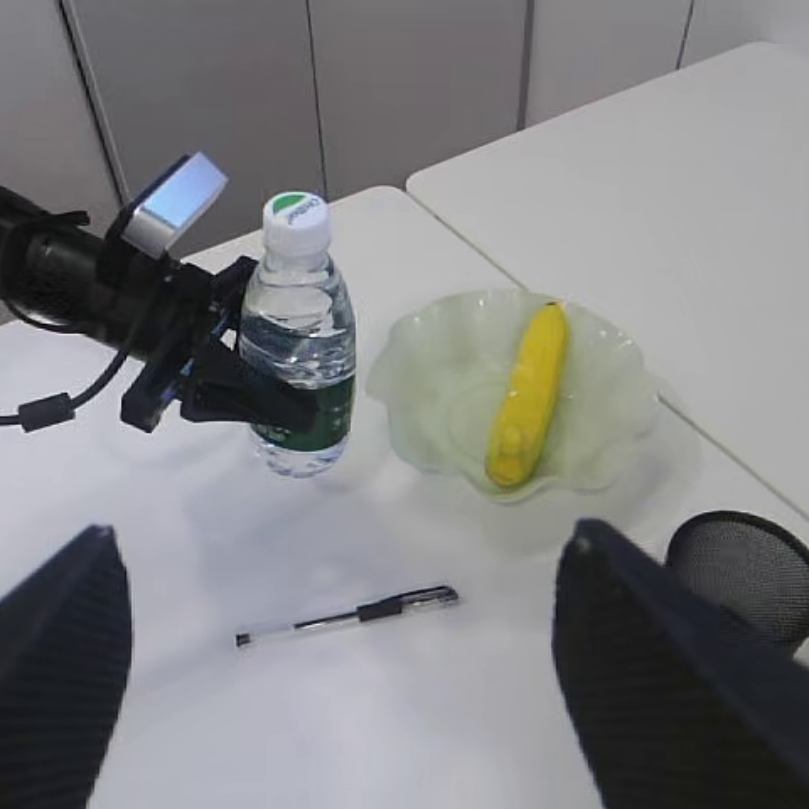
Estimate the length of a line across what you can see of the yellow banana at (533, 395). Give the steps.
Physical size ≈ 3.8 cm
Edge pixels: (509, 388), (555, 403)
Apparent size = √((555 - 509)² + (403 - 388)²) = 48 px
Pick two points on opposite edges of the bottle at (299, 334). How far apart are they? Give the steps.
Physical size ≈ 6.7 cm
Edge pixels: (240, 334), (354, 334)
Apparent size = 354 - 240 = 114 px
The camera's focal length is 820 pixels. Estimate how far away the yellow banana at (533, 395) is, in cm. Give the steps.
Distance from the camera = focal length × physical size / apparent size = 820 × 3.8 / 48 = 64.9 cm
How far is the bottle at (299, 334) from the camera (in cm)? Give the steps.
Distance from the camera = focal length × physical size / apparent size = 820 × 6.7 / 114 = 48.2 cm
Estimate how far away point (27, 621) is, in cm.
9.0
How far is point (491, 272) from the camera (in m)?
0.831
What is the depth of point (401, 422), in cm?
64.6
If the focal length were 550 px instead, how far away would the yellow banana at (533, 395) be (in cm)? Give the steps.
Distance from the camera = focal length × physical size / apparent size = 550 × 3.8 / 48 = 43.5 cm
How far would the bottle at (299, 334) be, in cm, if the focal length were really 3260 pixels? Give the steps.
Distance from the camera = focal length × physical size / apparent size = 3260 × 6.7 / 114 = 191.6 cm
